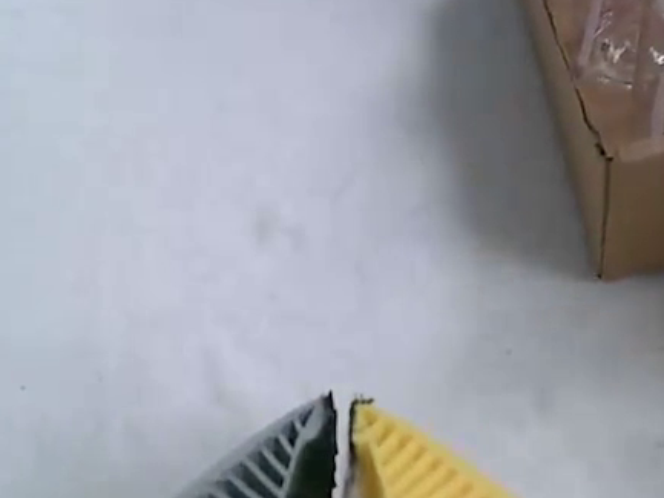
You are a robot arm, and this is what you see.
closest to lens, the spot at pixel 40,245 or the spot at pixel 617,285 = The spot at pixel 617,285
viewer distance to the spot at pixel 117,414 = 207 mm
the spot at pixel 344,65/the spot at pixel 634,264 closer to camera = The spot at pixel 634,264
